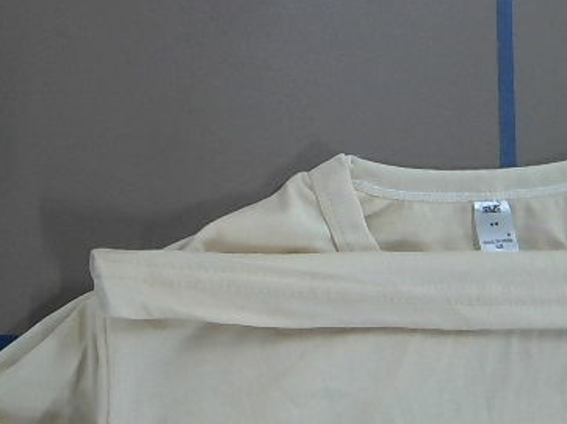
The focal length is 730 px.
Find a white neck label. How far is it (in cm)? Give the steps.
Position in the image: (492, 215)
Opposite edges: (491, 201), (499, 250)
Apparent span = √((499 - 491)² + (250 - 201)²) = 50 px
Physical span ≈ 2.4 cm
Distance = focal length × physical span / apparent span = 730 × 2.4 / 50 = 35.0 cm
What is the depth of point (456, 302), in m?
0.328
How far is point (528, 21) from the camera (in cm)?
38.7
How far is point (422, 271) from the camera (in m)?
0.327
